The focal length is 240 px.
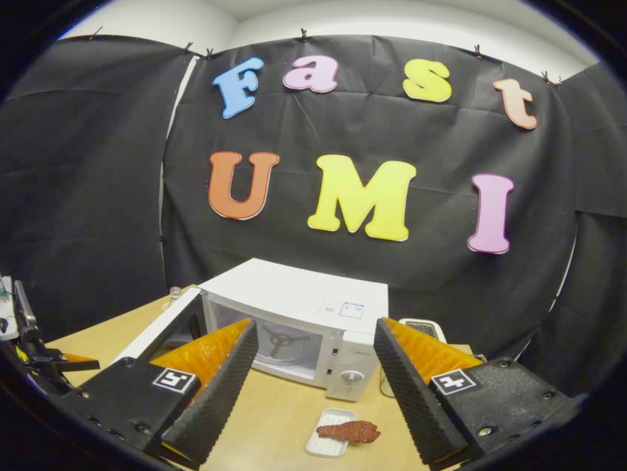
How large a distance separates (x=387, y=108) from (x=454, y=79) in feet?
1.200

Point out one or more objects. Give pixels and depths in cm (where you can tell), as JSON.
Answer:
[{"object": "small white tray", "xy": [325, 444]}, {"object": "microwave", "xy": [307, 310], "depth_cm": 44.0}]

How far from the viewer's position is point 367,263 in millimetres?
819

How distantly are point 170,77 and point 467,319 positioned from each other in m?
1.808

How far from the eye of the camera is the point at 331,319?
41.9cm

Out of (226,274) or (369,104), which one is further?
(369,104)

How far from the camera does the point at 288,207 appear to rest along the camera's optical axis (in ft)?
2.895

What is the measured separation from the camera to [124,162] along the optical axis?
711mm

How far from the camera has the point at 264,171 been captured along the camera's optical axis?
88.5 cm

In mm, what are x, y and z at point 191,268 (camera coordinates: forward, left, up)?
(1031, 594, -184)

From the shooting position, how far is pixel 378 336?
0.136 meters

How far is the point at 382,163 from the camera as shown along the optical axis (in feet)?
2.527

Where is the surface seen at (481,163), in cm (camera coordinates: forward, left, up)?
(64.9, -60.3, 28.7)

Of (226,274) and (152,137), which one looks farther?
(152,137)

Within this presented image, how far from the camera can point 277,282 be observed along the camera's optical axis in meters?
0.563

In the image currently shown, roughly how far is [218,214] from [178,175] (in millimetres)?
350

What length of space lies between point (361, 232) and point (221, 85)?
103.6cm
